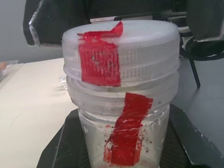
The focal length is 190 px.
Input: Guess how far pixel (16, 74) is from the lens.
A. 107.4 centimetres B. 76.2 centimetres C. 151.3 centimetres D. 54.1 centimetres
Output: D
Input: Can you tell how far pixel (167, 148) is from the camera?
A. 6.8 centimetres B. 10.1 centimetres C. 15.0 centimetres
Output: A
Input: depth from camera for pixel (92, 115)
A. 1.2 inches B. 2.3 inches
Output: B
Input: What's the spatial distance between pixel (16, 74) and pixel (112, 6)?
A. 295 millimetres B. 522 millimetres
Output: B
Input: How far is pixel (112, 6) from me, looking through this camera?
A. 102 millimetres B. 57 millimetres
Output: A
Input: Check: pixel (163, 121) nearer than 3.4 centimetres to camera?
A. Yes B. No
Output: B
